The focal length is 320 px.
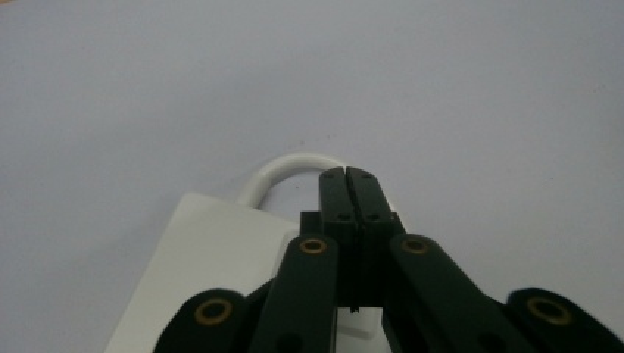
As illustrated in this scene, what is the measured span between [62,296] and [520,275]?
0.19 m

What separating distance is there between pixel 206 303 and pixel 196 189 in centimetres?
9.7

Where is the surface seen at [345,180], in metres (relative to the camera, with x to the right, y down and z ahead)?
(0.010, 0.001, 0.103)

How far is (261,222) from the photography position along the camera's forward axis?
119 mm

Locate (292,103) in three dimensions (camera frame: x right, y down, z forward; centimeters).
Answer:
(-1.1, -4.1, 17.7)

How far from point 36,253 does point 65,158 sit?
46 mm

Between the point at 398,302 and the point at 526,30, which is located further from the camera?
the point at 526,30

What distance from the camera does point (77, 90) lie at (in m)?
0.17

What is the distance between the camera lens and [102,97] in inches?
6.63

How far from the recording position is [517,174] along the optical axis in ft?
0.56

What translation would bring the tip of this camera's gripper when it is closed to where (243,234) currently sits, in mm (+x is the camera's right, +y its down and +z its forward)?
(-35, 14, 3)

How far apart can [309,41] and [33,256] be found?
17.8cm

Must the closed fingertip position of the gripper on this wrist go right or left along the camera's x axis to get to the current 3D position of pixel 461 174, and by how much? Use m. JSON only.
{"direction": "right", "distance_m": 0.068}

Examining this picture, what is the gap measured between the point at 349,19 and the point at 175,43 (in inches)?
4.44

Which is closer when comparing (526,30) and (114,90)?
(114,90)

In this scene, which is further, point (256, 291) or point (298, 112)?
point (298, 112)

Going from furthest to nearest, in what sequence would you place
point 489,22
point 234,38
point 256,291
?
point 489,22, point 234,38, point 256,291

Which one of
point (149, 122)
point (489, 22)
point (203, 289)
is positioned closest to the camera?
point (203, 289)

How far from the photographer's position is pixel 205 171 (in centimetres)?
15.3

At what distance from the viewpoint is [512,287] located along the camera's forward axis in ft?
0.46

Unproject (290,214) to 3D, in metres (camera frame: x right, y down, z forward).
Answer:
(-0.010, 0.017, 0.146)

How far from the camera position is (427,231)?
0.15 m

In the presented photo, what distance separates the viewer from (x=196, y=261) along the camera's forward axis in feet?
0.36

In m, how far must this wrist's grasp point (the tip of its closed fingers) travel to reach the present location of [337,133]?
0.07

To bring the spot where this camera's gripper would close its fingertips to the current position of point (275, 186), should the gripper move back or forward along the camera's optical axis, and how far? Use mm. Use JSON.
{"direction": "forward", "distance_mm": 39}

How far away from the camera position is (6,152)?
0.15 metres

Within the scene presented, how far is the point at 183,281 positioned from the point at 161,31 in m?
0.16
